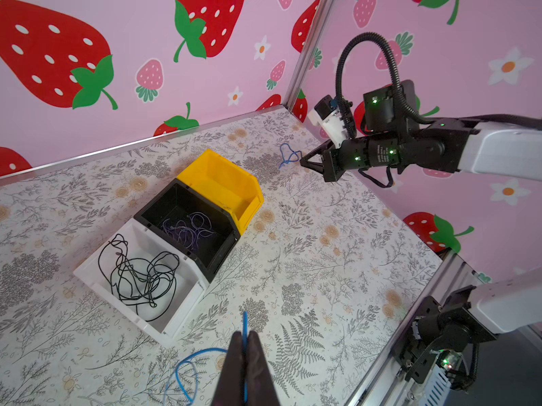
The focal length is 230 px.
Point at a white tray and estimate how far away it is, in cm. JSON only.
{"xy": [145, 243], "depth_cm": 43.4}
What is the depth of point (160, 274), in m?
0.427
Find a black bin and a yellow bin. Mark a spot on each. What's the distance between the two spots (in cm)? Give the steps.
Black bin: pixel (177, 202), depth ≈ 53.1 cm
Yellow bin: pixel (220, 181), depth ≈ 59.9 cm
Difference in the image plane ≈ 10.7 cm
Depth difference = 59.9 - 53.1 = 6.8 cm
Distance = √(difference in the image plane² + depth difference²) = √(10.7² + 6.8²) = 12.7 cm
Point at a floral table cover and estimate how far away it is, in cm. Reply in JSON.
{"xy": [326, 271], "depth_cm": 54.6}
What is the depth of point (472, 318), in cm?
39.6
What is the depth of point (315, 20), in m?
0.722
